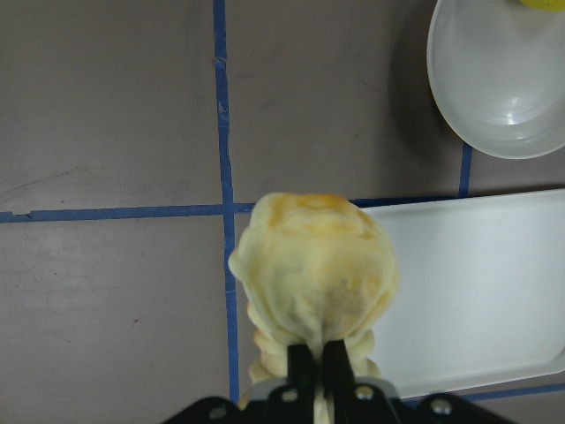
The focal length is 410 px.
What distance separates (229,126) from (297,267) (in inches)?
9.62

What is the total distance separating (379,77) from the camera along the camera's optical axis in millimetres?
377

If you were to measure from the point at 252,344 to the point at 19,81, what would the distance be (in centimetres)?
31.9

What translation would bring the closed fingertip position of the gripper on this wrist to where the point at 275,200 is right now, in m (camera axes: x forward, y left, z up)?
(0.008, 0.015, 0.063)

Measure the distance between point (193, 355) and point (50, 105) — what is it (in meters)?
0.268

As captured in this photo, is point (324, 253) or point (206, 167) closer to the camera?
point (324, 253)

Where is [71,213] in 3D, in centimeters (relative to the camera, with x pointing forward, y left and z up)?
(36.8, 19.0, -0.1)

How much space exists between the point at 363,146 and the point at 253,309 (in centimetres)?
26.8

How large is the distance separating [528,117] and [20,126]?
0.466 meters

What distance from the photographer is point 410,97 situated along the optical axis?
385 mm

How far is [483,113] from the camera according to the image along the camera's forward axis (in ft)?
1.295

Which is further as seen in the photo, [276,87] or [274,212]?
[276,87]

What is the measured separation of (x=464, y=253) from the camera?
43.1cm

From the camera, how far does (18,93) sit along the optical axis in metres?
0.339

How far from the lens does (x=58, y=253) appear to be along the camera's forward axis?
1.231 ft

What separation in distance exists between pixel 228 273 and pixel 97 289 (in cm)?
12.3

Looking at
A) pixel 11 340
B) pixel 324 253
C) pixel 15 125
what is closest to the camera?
pixel 324 253

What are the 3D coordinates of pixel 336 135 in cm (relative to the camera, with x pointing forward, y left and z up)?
(38.4, -4.9, 7.1)

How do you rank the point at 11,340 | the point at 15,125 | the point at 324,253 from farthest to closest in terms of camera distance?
the point at 11,340
the point at 15,125
the point at 324,253

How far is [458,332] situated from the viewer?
0.454m

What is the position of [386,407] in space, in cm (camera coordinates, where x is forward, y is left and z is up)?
(10.7, -2.7, -5.1)

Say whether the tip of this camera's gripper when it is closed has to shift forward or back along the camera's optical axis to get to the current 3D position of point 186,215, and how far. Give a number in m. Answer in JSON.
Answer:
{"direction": "forward", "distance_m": 0.223}

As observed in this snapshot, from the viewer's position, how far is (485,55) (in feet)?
1.253

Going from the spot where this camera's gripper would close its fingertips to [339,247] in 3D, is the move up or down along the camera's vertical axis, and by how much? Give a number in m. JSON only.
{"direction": "up", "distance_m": 0.044}

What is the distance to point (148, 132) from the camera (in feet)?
1.184

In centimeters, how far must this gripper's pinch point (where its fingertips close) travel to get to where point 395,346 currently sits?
31.9

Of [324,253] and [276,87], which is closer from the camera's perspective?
[324,253]
